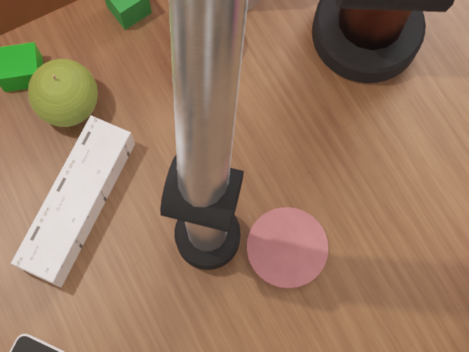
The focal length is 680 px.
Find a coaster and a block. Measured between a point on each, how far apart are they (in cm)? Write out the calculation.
Coaster: at (287, 247), depth ≈ 74.0 cm
Block: at (18, 65), depth ≈ 76.6 cm
Gap in the image plane ≈ 36.3 cm
Depth gap = 76.6 - 74.0 = 2.6 cm
Straight-line distance = √(gap in the image plane² + depth gap²) = √(36.3² + 2.6²) = 36.4 cm
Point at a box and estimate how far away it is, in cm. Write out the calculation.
Location: (74, 202)
Opposite edges: (36, 275), (113, 125)
Apparent size = √((113 - 36)² + (275 - 125)²) = 169 px
Physical size ≈ 17.8 cm
Distance from the camera = focal length · physical size / apparent size = 680 · 17.8 / 169 = 71.6 cm
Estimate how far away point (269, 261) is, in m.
0.735
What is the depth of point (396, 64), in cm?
77.2
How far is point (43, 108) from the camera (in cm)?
72.7
